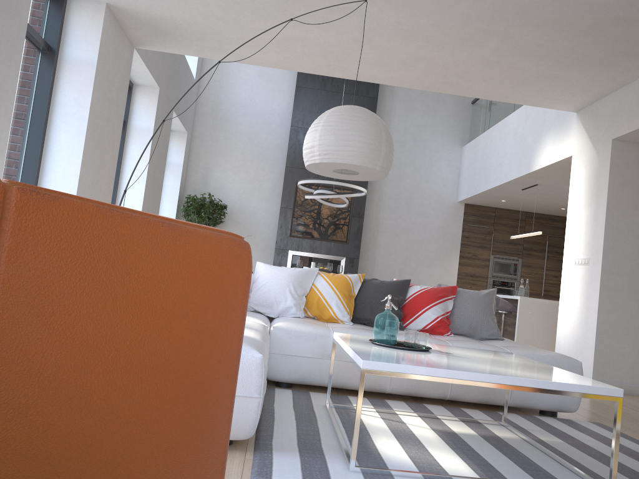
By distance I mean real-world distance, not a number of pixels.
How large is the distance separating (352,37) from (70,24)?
254 centimetres

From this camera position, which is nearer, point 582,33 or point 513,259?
point 582,33

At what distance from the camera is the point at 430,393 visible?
12.1ft

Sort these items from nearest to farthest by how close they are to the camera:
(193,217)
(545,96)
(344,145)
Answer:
(344,145), (545,96), (193,217)

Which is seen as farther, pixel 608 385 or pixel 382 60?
pixel 382 60

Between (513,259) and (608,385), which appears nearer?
(608,385)

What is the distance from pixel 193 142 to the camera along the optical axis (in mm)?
10033

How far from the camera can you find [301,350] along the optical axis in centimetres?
362

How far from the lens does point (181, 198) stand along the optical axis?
9767 millimetres

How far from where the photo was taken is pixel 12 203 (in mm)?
548

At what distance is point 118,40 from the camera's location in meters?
5.45

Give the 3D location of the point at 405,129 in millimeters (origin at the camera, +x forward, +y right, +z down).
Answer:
(10356, 1606, -2061)

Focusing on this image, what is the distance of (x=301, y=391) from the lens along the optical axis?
357 centimetres

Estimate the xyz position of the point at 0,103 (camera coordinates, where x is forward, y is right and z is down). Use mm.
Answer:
(3446, -1984, -849)

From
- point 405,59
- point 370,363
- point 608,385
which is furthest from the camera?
point 405,59

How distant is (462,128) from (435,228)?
1983mm

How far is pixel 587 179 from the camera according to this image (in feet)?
19.4

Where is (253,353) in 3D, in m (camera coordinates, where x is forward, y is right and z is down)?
(2.30, -0.28, 0.47)

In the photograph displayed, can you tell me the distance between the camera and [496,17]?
444 centimetres

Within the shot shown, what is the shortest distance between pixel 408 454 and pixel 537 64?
163 inches

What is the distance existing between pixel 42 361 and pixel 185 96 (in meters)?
8.97

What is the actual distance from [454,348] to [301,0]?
10.1 ft

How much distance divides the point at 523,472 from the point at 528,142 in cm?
595
